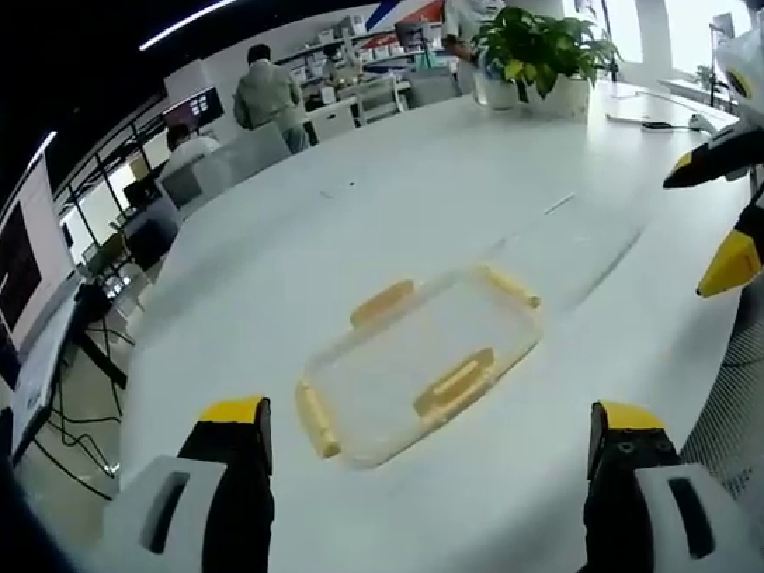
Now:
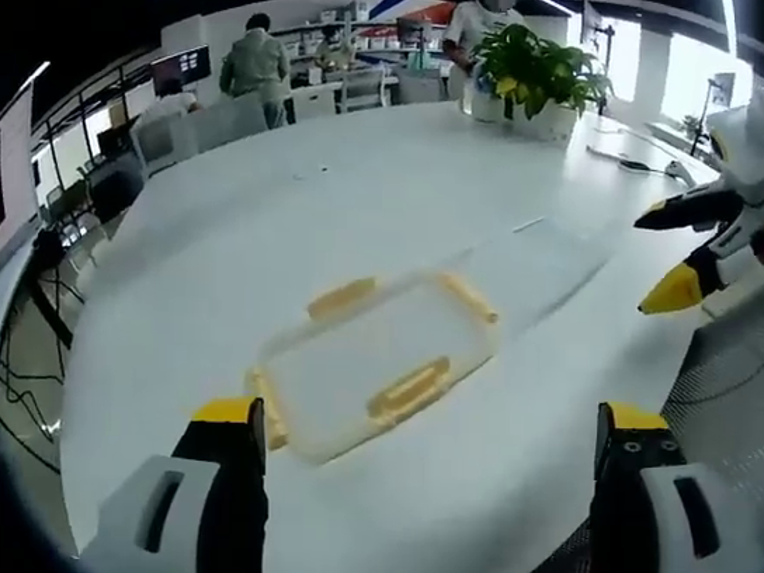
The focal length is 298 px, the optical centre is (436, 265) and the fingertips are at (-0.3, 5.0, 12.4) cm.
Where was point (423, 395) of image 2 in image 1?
[471, 388]
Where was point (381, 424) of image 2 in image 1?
[430, 422]
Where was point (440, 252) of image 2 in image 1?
[473, 246]
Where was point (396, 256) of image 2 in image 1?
[431, 256]
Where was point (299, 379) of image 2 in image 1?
[347, 387]
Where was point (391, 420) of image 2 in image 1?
[440, 417]
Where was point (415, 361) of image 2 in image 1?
[459, 356]
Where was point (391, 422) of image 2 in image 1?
[440, 418]
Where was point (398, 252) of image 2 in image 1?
[432, 251]
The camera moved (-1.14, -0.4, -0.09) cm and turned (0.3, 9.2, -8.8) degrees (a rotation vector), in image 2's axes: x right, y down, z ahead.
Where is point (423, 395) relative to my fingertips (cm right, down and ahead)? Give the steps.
Match in image 1: (471, 388)
Lens distortion: small
Corrected for the turn = (471, 388) rotated by (-0.3, -9.2, 8.8) degrees = (404, 390)
Parallax in x = 404 - 423 = -19 px
Pixels from centre = 404 - 436 = -32 px
Depth = (focal length × move right - pixels from centre × move ahead) / parallax = (298 × (-1.14) - (-32) × (-0.09)) / (-19) = (-339.72 - 2.88) / (-19) = -342.6 / (-19) = 18.0 cm
Right of the camera ≈ -0.9 cm
Down from the camera ≈ 8.5 cm
From the fingertips = (right, down, depth) - fingertips = (-0.9, 8.5, 18.0) - (-0.3, 5.0, 12.4) = (-0.6, 3.5, 5.6) cm
Between the fingers? no
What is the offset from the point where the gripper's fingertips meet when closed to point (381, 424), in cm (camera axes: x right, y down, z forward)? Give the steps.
Match in image 1: (430, 422)
Lens distortion: too large to triangulate
Depth ≈ 17.5 cm
Right of the camera ≈ -3.7 cm
Down from the camera ≈ 10.6 cm
From the fingertips = (right, down, depth) - fingertips = (-3.7, 10.6, 17.5) - (-0.3, 5.0, 12.4) = (-3.4, 5.6, 5.1) cm
Between the fingers? no
